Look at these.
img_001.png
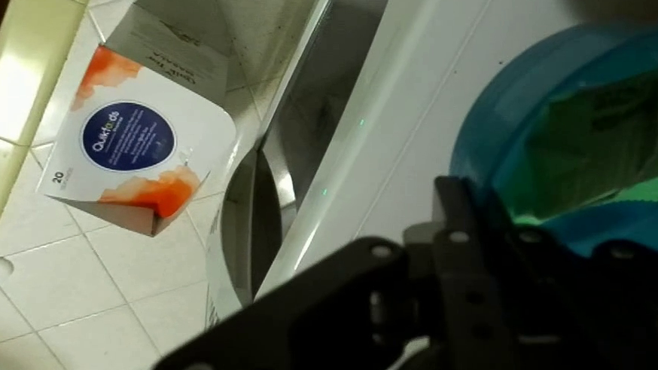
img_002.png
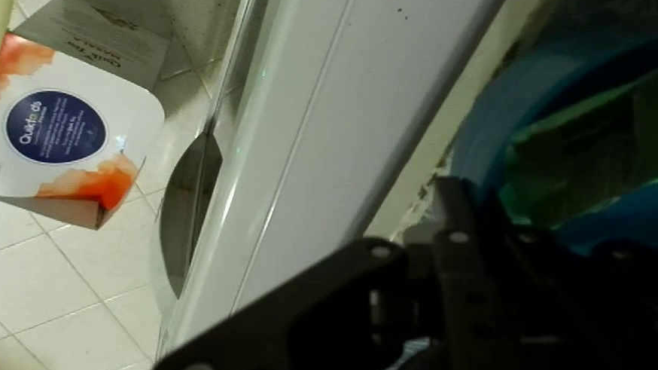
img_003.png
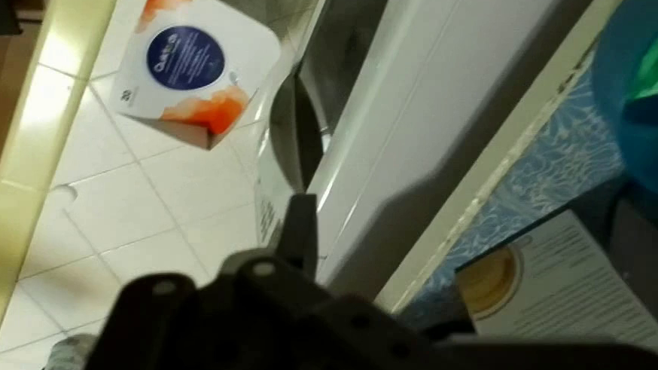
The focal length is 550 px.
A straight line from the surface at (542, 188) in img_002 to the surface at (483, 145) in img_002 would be 2 centimeters long.
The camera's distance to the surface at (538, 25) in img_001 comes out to 27 centimeters.
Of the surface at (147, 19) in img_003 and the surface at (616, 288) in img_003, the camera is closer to the surface at (616, 288) in img_003.
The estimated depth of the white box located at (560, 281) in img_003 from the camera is 28 centimeters.
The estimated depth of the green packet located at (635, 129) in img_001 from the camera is 14 centimeters.
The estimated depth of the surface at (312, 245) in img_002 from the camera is 33 centimeters.
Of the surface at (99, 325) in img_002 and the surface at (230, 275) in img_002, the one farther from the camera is the surface at (99, 325) in img_002.
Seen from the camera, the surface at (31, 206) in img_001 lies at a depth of 58 centimeters.
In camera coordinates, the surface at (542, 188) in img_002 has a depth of 15 centimeters.
